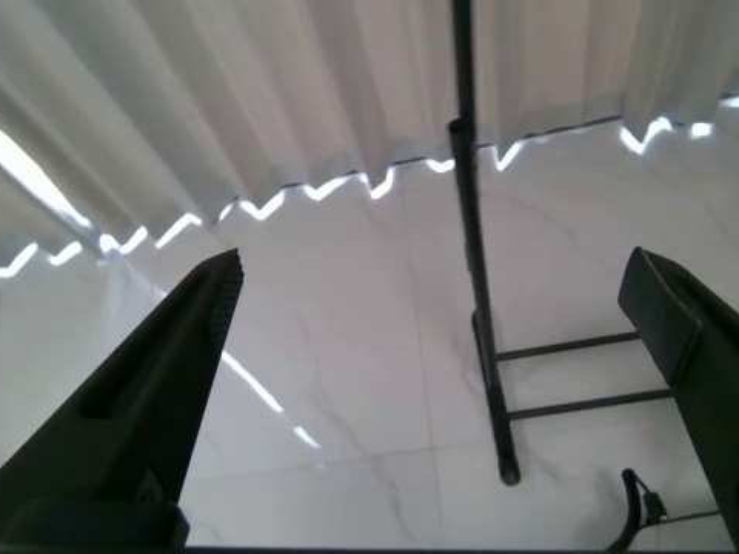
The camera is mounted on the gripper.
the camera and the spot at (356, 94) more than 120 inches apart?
no

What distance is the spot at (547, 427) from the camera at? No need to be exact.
105 centimeters

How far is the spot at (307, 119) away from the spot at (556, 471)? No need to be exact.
109 centimeters

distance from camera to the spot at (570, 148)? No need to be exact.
149 centimeters

